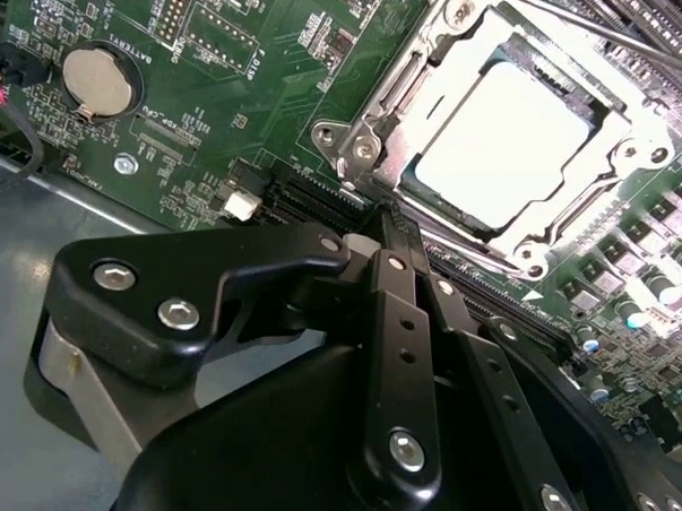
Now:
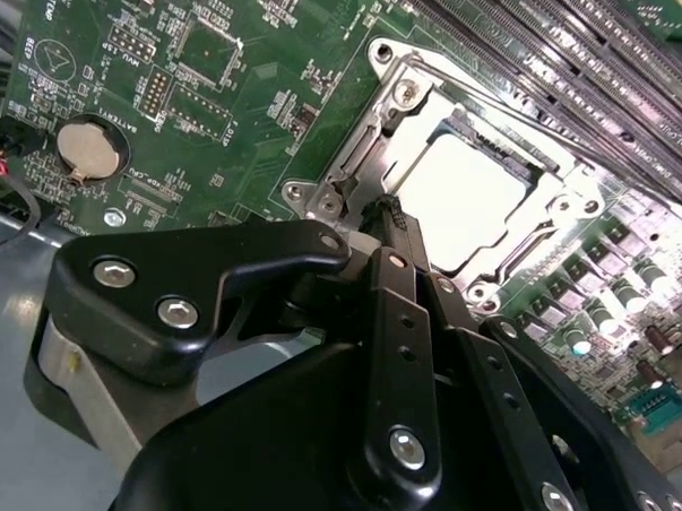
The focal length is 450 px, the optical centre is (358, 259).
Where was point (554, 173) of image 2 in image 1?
[621, 113]
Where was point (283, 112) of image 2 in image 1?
[316, 39]
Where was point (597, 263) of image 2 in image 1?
[662, 222]
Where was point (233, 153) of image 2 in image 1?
[258, 88]
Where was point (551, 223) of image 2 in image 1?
[613, 173]
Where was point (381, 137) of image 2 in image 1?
[427, 66]
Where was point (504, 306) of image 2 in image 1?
[552, 272]
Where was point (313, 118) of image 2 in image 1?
[350, 46]
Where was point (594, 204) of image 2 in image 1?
[662, 152]
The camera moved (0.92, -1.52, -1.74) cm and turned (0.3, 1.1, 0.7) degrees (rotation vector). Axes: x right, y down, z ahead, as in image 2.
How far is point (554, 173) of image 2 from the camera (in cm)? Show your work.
Same point in image 1: (621, 113)
Lens distortion: small
Corrected for the turn = (621, 113) rotated by (-0.3, -1.1, -0.7) degrees = (607, 114)
Disparity in y = 114 - 173 = -59 px
Pixels from centre = 114 - 259 = -145 px
Depth = (focal length · move down - pixels from centre · move ahead) / disparity = (450 · (-1.52) - (-145) · (-1.74)) / (-59) = (-684 - 252.3) / (-59) = -936.3 / (-59) = 15.9 cm
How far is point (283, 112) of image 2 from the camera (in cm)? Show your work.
Same point in image 1: (316, 39)
Lens distortion: small
Corrected for the turn = (316, 39) rotated by (-0.3, -1.1, -0.7) degrees = (305, 42)
Disparity in y = 42 - 112 = -70 px
Pixels from centre = 42 - 259 = -217 px
Depth = (focal length · move down - pixels from centre · move ahead) / disparity = (450 · (-1.52) - (-217) · (-1.74)) / (-70) = (-684 - 377.58) / (-70) = -1061.58 / (-70) = 15.2 cm
